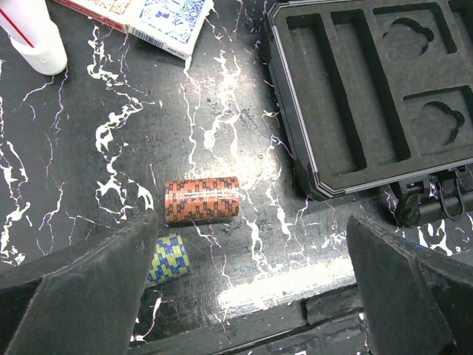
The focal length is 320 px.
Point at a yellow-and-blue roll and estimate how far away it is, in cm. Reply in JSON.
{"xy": [171, 262], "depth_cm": 27.5}
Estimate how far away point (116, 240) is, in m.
0.106
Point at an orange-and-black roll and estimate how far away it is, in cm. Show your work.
Location: (203, 199)
Edges: (164, 202), (239, 197)
Size in the image = √((239 - 164)² + (202 - 197)²) = 75 px
True size ≈ 6.7 cm
Distance = focal length × true size / size in the image = 320 × 6.7 / 75 = 28.6 cm
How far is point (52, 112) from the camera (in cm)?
31.5
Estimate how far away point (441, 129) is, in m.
0.362
